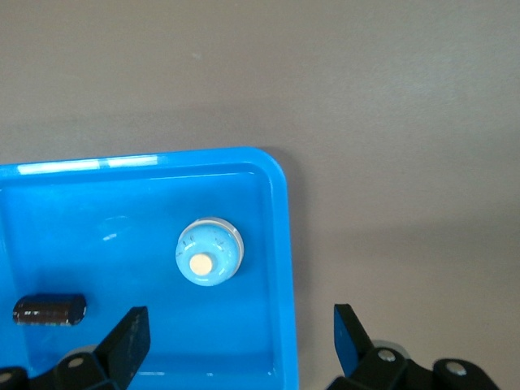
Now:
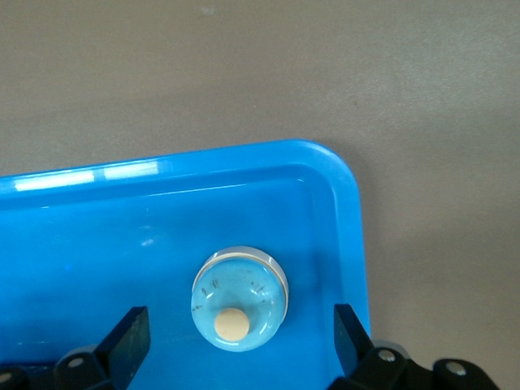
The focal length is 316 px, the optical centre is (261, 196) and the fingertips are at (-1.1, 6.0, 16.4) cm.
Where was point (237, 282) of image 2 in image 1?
[206, 238]
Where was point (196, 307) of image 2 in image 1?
[178, 253]
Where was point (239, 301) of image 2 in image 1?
[206, 249]
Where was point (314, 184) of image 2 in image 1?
[260, 177]
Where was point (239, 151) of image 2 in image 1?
[211, 153]
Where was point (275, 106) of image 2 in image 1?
[239, 122]
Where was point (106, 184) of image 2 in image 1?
[120, 170]
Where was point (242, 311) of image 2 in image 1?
[208, 256]
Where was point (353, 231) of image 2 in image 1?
[282, 210]
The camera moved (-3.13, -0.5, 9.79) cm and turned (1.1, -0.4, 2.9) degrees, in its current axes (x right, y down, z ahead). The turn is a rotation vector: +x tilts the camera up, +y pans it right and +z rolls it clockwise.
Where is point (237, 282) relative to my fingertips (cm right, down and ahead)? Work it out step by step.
Match in image 1: (206, 238)
Lens distortion: small
Corrected for the turn = (206, 238) rotated by (-1.1, 0.4, -2.9) degrees = (210, 247)
Parallax in y = 247 − 282 = -35 px
Pixels from centre = 247 − 196 = 51 px
Depth = (focal length × move down − pixels from centre × move ahead) ÷ parallax = (316 × (-0.5) − 51 × 9.79) ÷ (-35) = (-158 − 499.29) ÷ (-35) = -657.29 ÷ (-35) = 18.8 cm
Right of the camera = (x − centre x) × depth ÷ focal length = (237 − 261) × 18.8 ÷ 316 = -1.4 cm
Down from the camera = (y − centre y) × depth ÷ focal length = (282 − 196) × 18.8 ÷ 316 = 5.1 cm
Offset = (right, down, depth) − fingertips = (-1.4, 5.1, 18.8) − (-1.1, 6.0, 16.4) = (-0.3, -0.9, 2.4) cm
Between the fingers? no
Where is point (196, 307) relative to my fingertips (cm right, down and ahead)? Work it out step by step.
Match in image 1: (178, 253)
Lens distortion: small
Corrected for the turn = (178, 253) rotated by (-1.1, 0.4, -2.9) degrees = (183, 263)
Parallax in y = 263 − 307 = -44 px
Pixels from centre = 263 − 196 = 67 px
Depth = (focal length × move down − pixels from centre × move ahead) ÷ parallax = (316 × (-0.5) − 67 × 9.79) ÷ (-44) = (-158 − 655.93) ÷ (-44) = -813.93 ÷ (-44) = 18.5 cm
Right of the camera = (x − centre x) × depth ÷ focal length = (196 − 261) × 18.5 ÷ 316 = -3.8 cm
Down from the camera = (y − centre y) × depth ÷ focal length = (307 − 196) × 18.5 ÷ 316 = 6.5 cm
Offset = (right, down, depth) − fingertips = (-3.8, 6.5, 18.5) − (-1.1, 6.0, 16.4) = (-2.7, 0.5, 2.1) cm
Between the fingers? no
